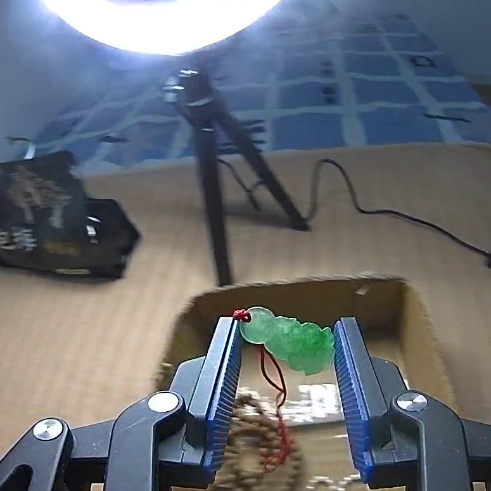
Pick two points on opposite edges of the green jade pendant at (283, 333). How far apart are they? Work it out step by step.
Real size ≈ 1.4 cm
Edge pixels: (276, 361), (289, 317)
Size in pixels = √((289 - 276)² + (361 - 317)²) = 46 px
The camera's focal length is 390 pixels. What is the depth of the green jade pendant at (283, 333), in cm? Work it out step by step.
Distance from the camera = focal length · real size / size in pixels = 390 · 1.4 / 46 = 11.9 cm
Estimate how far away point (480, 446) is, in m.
0.07
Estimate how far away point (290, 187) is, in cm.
47.2
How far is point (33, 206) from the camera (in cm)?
35.2
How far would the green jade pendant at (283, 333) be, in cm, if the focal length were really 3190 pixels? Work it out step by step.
Distance from the camera = focal length · real size / size in pixels = 3190 · 1.4 / 46 = 97.1 cm
